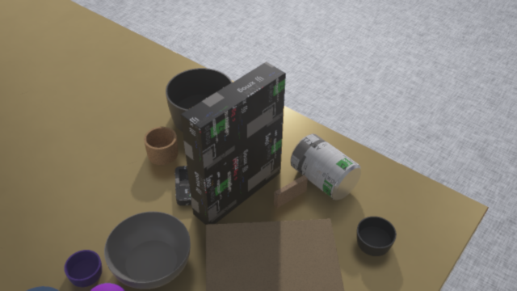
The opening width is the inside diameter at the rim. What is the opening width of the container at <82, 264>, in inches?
about 2.0 in
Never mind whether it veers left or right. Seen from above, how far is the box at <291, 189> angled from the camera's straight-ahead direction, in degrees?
about 53 deg
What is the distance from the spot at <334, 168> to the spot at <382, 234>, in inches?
about 5.3 in
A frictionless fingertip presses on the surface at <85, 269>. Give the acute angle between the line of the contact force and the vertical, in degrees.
about 0 deg
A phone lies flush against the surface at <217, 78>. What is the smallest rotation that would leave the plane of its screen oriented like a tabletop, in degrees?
about 87 deg
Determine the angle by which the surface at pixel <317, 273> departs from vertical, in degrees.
about 90 deg
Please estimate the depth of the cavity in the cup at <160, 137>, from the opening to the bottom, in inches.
about 1.6 in
